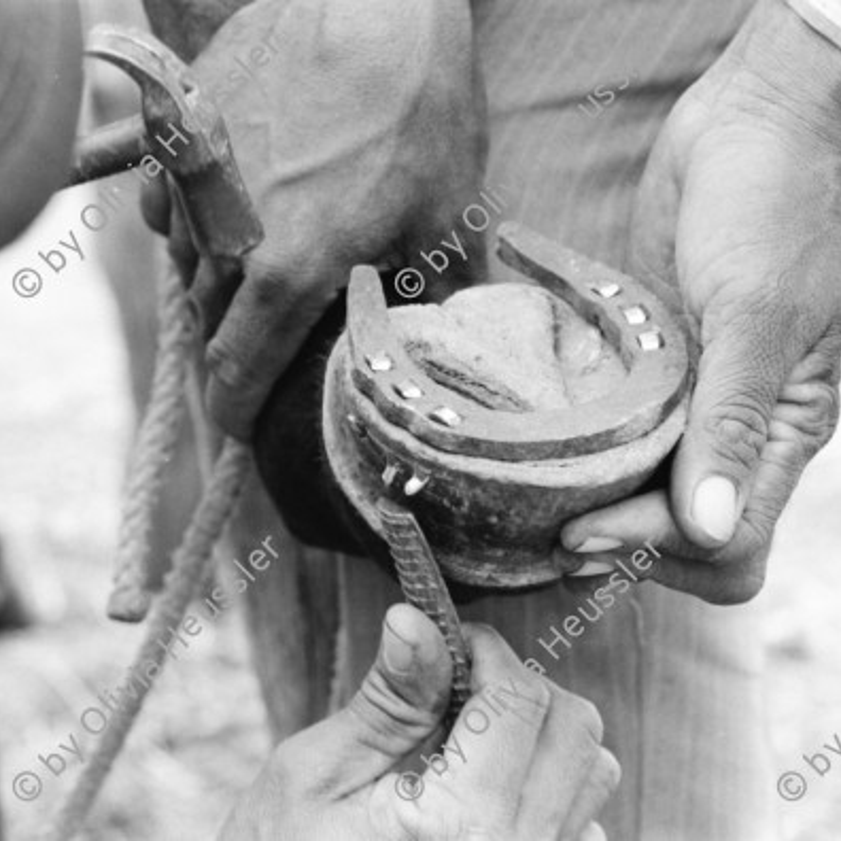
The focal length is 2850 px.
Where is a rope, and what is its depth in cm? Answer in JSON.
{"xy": [153, 453], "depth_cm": 98.3}
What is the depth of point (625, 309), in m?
0.834
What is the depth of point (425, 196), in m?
0.867
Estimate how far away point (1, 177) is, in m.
0.606
